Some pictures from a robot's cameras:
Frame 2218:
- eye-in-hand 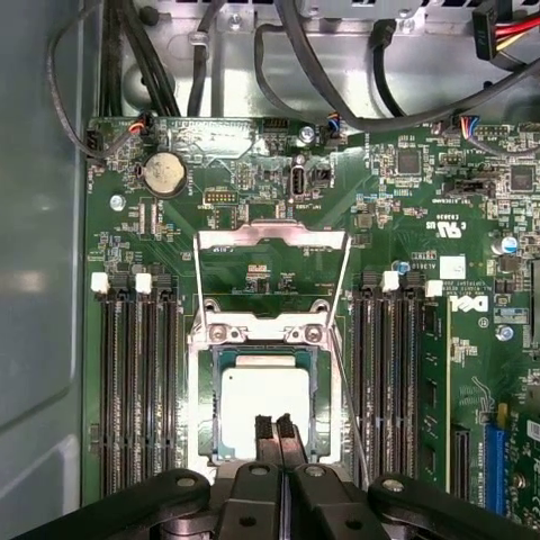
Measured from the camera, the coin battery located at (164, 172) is 22.2 centimeters away.
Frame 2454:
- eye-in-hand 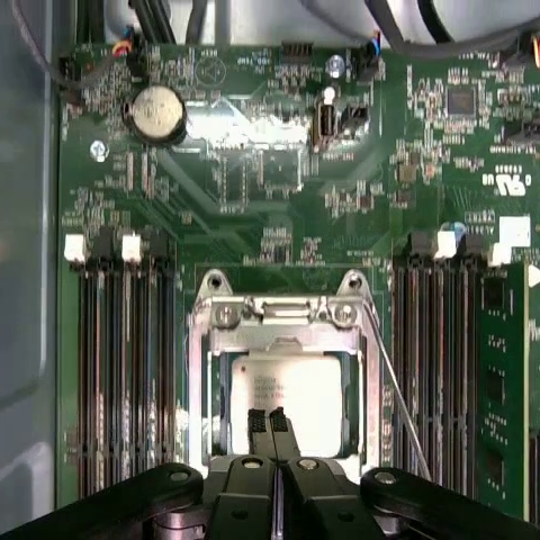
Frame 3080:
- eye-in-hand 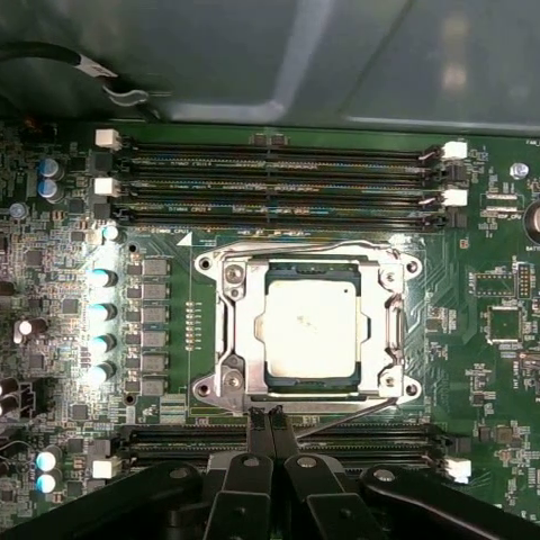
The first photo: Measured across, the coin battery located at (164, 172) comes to 2.3 centimeters.
